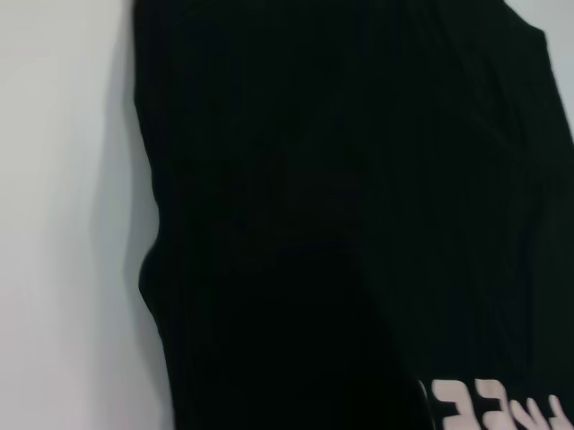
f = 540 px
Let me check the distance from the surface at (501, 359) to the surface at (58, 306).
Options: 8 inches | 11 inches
11 inches
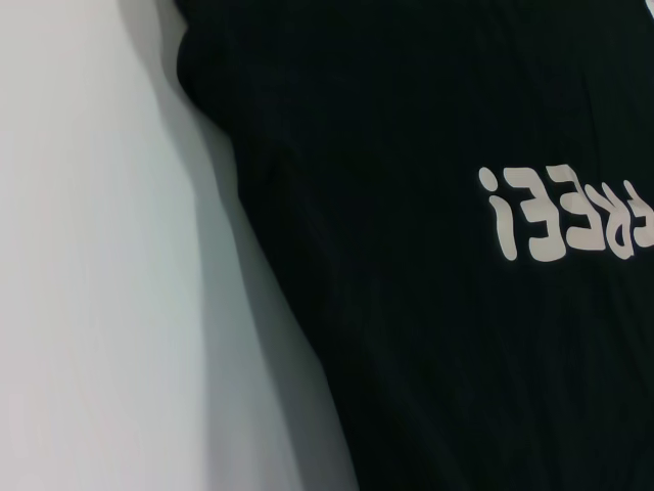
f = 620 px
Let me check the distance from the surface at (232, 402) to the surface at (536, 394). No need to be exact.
6 inches
